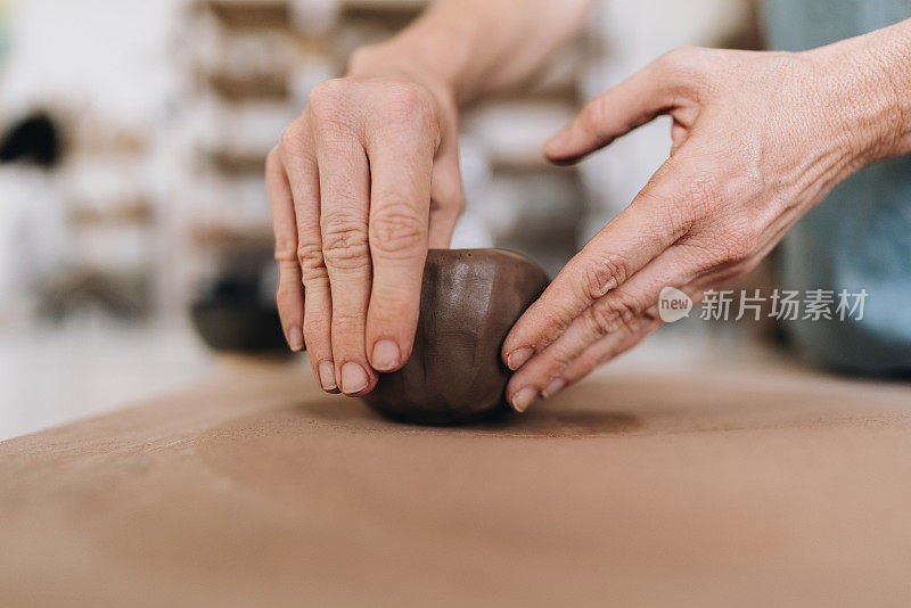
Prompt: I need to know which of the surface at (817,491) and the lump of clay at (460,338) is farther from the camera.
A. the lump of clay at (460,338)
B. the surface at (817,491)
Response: A

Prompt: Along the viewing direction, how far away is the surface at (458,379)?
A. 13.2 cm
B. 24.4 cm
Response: B

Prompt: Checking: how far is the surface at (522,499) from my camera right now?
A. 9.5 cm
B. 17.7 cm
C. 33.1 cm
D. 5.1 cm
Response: B

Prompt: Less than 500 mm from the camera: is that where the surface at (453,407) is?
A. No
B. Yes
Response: B

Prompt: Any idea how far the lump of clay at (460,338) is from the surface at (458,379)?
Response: 1.4 cm.

